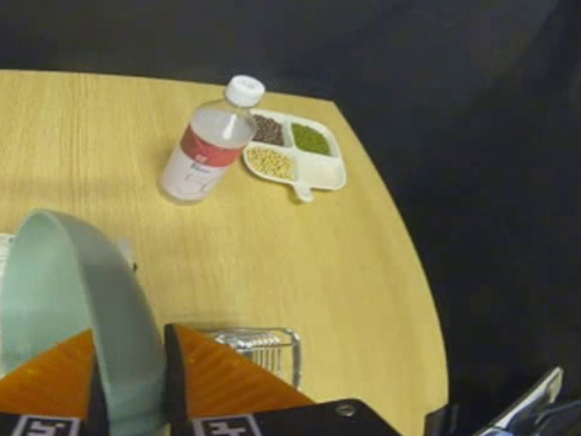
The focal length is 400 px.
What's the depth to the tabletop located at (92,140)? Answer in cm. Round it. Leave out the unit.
41
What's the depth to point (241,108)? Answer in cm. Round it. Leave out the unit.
32
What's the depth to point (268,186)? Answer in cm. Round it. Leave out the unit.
49
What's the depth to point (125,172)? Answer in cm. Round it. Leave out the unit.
41
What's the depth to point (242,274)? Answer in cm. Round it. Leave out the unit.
42
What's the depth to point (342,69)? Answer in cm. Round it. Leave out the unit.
64
